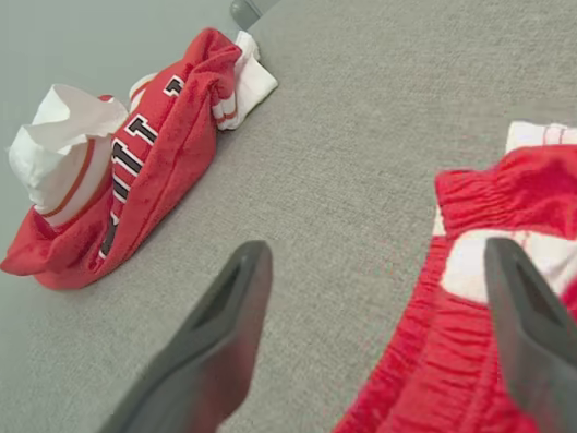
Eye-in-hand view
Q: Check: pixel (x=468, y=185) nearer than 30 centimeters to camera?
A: Yes.
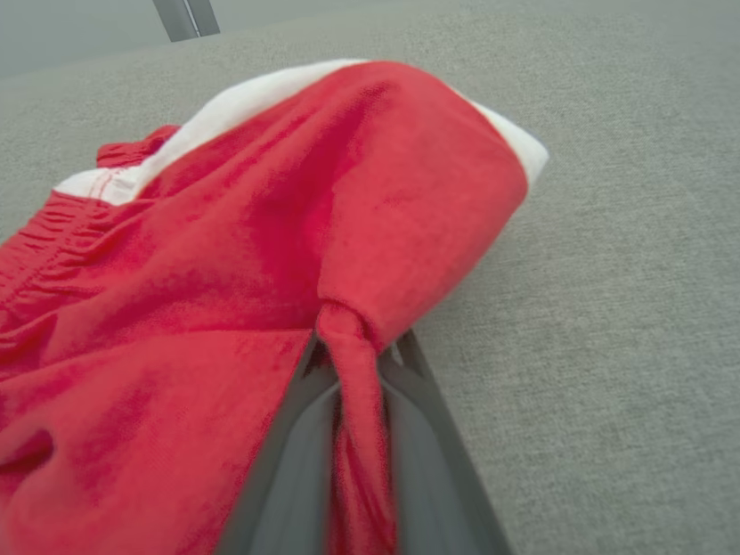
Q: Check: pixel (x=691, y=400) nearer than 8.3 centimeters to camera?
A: No.
